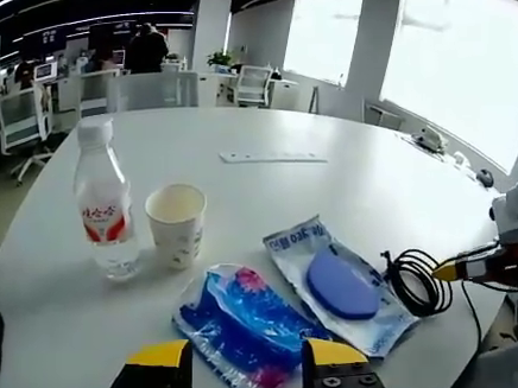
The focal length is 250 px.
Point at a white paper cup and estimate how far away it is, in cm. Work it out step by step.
Position in the image: (175, 208)
Edge pixels: (175, 184), (175, 268)
Size in pixels = 268 - 184 = 84 px
Physical size ~ 9.9 cm
Distance from the camera = focal length * physical size / size in pixels = 250 * 9.9 / 84 = 29.5 cm
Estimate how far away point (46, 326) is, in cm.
19.2
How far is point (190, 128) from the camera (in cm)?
71.6
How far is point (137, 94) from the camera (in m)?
0.896
